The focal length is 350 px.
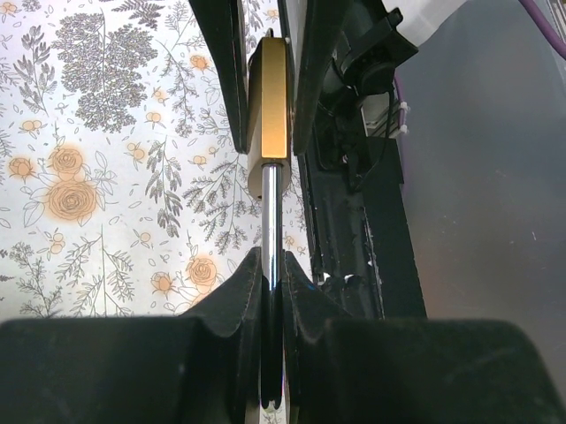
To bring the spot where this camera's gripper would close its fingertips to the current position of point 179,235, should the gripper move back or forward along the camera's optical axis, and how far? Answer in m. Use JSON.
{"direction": "forward", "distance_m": 0.196}

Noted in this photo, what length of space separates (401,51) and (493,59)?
1.180ft

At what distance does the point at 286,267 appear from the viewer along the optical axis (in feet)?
0.386

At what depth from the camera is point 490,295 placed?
42.6cm

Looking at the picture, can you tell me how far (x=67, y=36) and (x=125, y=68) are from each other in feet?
0.227

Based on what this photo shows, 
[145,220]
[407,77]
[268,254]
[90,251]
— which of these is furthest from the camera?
[407,77]

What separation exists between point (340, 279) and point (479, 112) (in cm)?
35.6

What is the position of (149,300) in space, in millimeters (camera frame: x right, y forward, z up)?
(-117, 320, -79)

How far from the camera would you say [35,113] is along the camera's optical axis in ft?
1.125

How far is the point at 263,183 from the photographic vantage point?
0.378 feet

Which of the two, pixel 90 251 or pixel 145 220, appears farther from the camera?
pixel 145 220

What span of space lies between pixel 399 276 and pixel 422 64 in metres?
0.329

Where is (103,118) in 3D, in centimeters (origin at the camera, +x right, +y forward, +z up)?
(-18.1, 35.9, 10.1)

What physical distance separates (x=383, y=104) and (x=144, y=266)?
0.358 meters

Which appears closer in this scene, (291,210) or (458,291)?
(291,210)

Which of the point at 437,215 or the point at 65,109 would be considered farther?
the point at 437,215

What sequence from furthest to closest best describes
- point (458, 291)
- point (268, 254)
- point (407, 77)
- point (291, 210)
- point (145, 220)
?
point (407, 77) > point (458, 291) > point (291, 210) > point (145, 220) > point (268, 254)

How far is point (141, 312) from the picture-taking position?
0.315 m

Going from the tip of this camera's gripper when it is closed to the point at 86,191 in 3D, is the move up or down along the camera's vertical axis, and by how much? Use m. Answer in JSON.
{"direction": "up", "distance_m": 0.041}

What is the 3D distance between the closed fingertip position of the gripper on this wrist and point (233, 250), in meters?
0.211

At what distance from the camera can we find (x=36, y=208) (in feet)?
1.042

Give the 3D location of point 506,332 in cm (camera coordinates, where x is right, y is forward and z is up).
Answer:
(2.2, 3.3, -1.1)

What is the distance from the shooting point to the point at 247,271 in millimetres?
114

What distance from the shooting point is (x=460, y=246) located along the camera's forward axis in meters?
0.436

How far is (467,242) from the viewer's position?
1.445 feet

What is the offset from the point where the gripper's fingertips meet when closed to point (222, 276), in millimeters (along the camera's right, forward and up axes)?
(-52, 195, -42)
